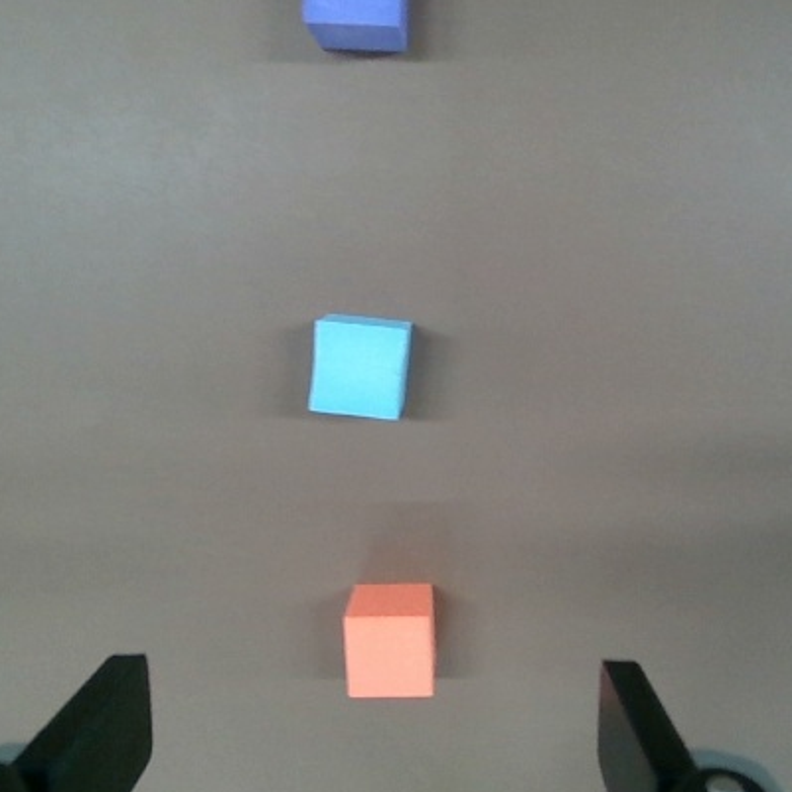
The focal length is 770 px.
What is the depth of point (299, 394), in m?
0.572
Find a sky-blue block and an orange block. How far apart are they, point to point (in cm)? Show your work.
Sky-blue block: pixel (360, 350), depth: about 50.7 cm
Orange block: pixel (392, 650), depth: about 54.3 cm
Offset in the image plane: about 21.2 cm
Depth offset = 54.3 - 50.7 = 3.6 cm
Total distance = sqrt(offset in the image plane^2 + depth offset^2) = sqrt(21.2^2 + 3.6^2) = 21.5 cm
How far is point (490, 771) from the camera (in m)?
0.622
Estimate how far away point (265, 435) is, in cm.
57.9
